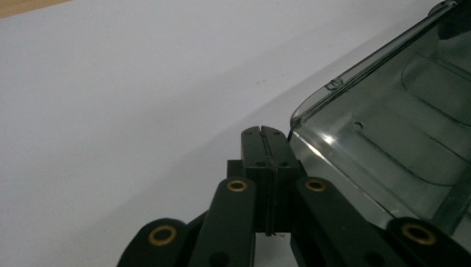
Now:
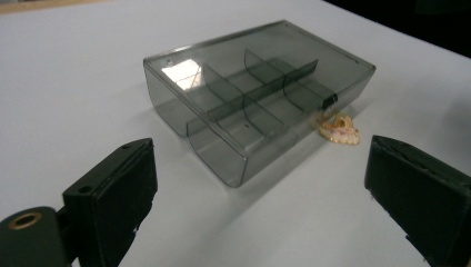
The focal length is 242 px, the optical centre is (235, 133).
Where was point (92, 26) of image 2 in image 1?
[154, 27]
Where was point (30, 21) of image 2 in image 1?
[60, 26]
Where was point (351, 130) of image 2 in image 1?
out of view
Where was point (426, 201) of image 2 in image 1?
on the gripper
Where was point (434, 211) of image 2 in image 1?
on the gripper
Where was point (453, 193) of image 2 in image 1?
on the gripper
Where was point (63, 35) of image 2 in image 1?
[114, 49]
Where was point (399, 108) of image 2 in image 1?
out of view
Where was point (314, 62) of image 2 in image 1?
out of view
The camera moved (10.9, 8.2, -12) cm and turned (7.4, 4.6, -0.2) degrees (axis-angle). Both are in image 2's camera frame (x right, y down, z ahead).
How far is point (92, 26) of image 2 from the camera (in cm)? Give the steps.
Same point in image 1: (154, 27)
Lens distortion: small
With the camera's turn undone = (154, 27) rotated by (-7.4, -4.6, 0.2) degrees = (136, 60)
Disparity in x = 136 - 92 = 44 px
Pixels from centre = 136 - 235 = -99 px
Depth = (focal length * move right - pixels from centre * move ahead) / disparity = (242 * 10.9 - (-99) * (-12)) / 44 = (2637.8 - 1188) / 44 = 1449.8 / 44 = 32.9 cm
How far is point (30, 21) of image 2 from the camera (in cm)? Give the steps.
Same point in image 1: (60, 26)
Lens distortion: small
With the camera's turn undone = (60, 26) rotated by (-7.4, -4.6, 0.2) degrees = (39, 56)
Disparity in y = 56 - 21 = 35 px
Pixels from centre = 56 - 133 = -77 px
Depth = (focal length * move down - pixels from centre * move ahead) / disparity = (242 * 8.2 - (-77) * (-12)) / 35 = (1984.4 - 924) / 35 = 1060.4 / 35 = 30.3 cm
